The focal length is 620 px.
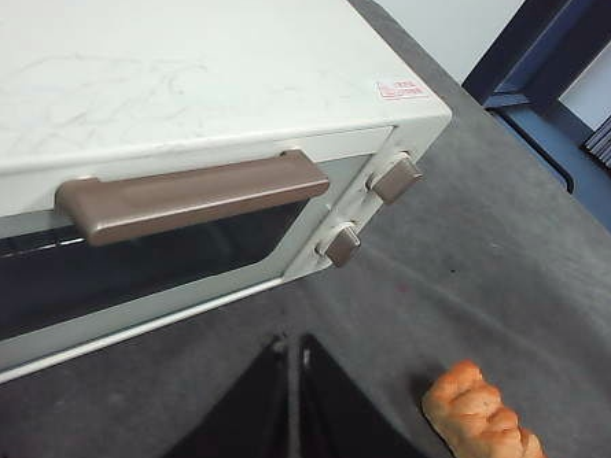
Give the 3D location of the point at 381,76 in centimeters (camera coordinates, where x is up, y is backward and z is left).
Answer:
(9.8, -39.7, -4.8)

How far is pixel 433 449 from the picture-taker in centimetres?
49.6

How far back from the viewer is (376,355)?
20.98 inches

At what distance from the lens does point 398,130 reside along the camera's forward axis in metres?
0.39

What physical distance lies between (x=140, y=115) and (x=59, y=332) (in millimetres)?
152

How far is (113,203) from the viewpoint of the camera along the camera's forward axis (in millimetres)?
238

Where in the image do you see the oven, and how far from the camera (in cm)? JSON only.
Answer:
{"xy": [120, 122], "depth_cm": 25.1}

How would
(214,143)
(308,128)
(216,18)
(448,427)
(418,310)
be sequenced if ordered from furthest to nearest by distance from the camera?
1. (418,310)
2. (448,427)
3. (216,18)
4. (308,128)
5. (214,143)

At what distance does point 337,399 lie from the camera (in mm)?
93

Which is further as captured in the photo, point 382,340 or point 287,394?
point 382,340

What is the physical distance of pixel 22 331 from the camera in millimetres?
321

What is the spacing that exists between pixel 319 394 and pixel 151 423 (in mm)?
334

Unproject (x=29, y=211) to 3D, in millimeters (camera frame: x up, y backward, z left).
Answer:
(7, -237, 105)

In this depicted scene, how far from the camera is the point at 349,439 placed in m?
0.08

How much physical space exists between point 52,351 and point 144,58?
18.1 cm

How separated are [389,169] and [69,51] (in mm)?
224

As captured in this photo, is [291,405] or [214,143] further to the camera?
[214,143]

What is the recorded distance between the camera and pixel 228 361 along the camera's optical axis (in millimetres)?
456
